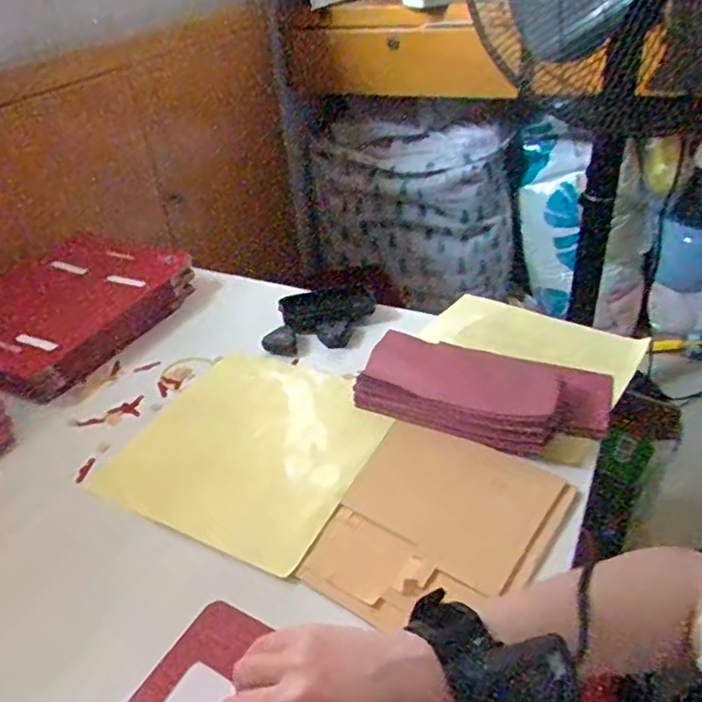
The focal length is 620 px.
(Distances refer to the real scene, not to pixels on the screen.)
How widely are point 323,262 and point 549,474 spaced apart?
110.2 cm

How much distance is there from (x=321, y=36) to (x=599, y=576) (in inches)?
51.63

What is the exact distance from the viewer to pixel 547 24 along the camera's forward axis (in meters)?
0.864

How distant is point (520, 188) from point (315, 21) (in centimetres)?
60.2

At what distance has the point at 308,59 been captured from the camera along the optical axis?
1453mm

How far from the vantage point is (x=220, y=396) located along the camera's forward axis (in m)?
0.641

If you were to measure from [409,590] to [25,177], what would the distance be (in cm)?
69.0

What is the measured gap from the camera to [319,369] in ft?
2.172

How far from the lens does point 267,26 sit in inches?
52.94

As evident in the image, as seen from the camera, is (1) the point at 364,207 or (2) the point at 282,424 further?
(1) the point at 364,207

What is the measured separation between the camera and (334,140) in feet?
4.549

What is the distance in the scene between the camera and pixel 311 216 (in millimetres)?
1488

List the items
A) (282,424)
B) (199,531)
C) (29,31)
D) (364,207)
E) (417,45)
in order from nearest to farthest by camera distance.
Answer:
(199,531) < (282,424) < (29,31) < (417,45) < (364,207)

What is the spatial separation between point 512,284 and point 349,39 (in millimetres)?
690

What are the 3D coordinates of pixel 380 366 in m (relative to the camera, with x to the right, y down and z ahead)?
(0.029, 0.015, 0.599)

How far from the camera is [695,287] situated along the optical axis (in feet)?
4.958

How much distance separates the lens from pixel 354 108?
1352 millimetres

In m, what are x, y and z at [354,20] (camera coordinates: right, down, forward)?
(0.008, -0.702, 1.318)

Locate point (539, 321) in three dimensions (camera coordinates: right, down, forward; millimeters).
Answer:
(218, -33, 715)

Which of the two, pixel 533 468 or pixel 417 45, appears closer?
pixel 533 468

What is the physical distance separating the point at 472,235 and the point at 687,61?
0.653m

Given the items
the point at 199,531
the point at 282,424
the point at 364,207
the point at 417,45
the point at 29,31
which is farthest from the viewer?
the point at 364,207
